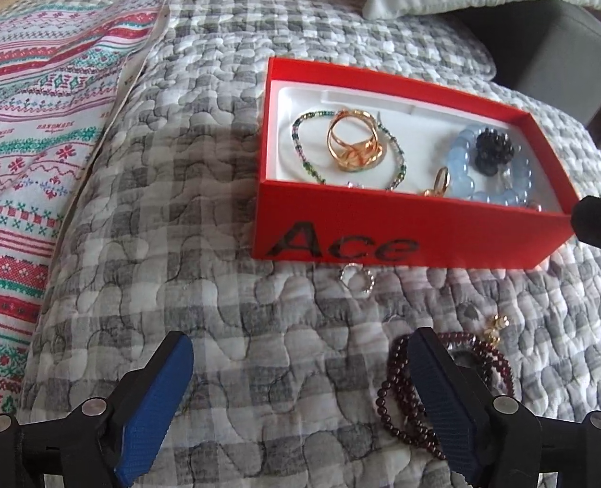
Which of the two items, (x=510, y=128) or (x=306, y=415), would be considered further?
(x=510, y=128)

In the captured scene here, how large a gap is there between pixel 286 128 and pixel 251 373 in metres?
0.116

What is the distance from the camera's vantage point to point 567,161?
27.6cm

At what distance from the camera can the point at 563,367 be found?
0.163 metres

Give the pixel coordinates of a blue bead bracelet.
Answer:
(463, 162)

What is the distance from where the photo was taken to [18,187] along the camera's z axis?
0.660 feet

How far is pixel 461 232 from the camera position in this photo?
15.6 cm

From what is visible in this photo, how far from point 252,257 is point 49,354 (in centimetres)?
11.9

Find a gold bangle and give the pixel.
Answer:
(352,143)

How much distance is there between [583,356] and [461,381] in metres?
0.169

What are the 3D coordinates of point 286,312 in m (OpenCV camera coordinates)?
(-0.006, 0.031, 0.160)

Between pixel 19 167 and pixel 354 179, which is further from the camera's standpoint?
pixel 19 167

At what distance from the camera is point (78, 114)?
0.261m

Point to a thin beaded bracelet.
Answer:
(300, 151)

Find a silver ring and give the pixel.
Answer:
(356, 278)

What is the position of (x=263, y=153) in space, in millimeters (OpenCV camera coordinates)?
(-14, -35, 134)

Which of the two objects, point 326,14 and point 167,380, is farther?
point 326,14

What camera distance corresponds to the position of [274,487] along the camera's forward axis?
116 mm

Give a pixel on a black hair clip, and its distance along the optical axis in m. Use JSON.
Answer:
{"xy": [492, 149], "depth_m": 0.176}

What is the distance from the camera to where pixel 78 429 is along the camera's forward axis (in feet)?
0.203

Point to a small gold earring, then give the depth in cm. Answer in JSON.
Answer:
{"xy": [497, 325], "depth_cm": 17.2}

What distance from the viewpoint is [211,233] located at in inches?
6.94

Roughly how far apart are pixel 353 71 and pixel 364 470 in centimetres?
19.9
